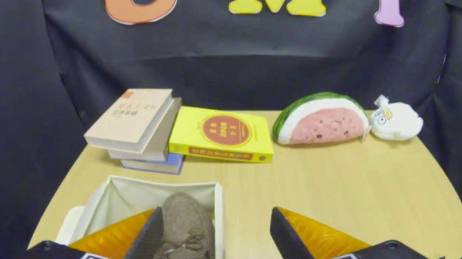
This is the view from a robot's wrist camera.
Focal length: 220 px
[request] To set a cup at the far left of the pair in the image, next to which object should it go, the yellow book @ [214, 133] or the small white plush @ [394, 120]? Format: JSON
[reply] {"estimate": "the yellow book"}
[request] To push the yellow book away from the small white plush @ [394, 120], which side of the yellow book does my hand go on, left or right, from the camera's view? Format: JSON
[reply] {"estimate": "right"}
